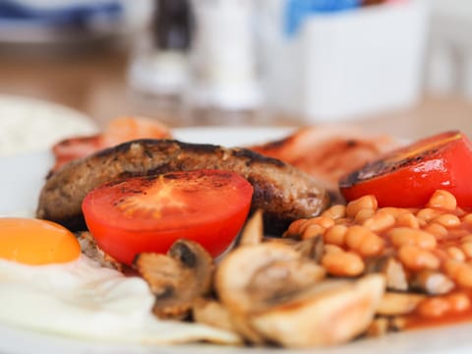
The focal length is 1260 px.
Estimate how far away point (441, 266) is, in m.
0.402
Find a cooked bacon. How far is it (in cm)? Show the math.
Position in the image: (328, 150)
Edge pixels: (254, 150), (399, 145)
Size in pixels = √((399 - 254)² + (150 - 145)²) = 145 px
True size ≈ 6.4 cm
Distance = focal length × true size / size in pixels = 1260 × 6.4 / 145 = 55.6 cm
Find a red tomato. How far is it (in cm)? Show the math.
Position in the image: (168, 211)
Edge pixels: (86, 221), (249, 202)
Size in pixels = √((249 - 86)² + (221 - 202)²) = 164 px
True size ≈ 5.6 cm
Distance = focal length × true size / size in pixels = 1260 × 5.6 / 164 = 43.0 cm
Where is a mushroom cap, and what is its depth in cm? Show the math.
Position in the image: (177, 277)
Edge pixels: (153, 312), (199, 244)
Size in pixels = √((199 - 153)² + (312 - 244)²) = 82 px
True size ≈ 2.6 cm
Distance = focal length × true size / size in pixels = 1260 × 2.6 / 82 = 40.0 cm
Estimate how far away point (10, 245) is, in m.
0.434
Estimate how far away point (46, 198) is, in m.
0.481
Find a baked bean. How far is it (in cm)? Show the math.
Position in the image: (411, 238)
Edge pixels: (387, 233), (436, 242)
Size in pixels = √((436 - 387)² + (242 - 233)²) = 50 px
True size ≈ 1.6 cm
Distance = focal length × true size / size in pixels = 1260 × 1.6 / 50 = 40.3 cm
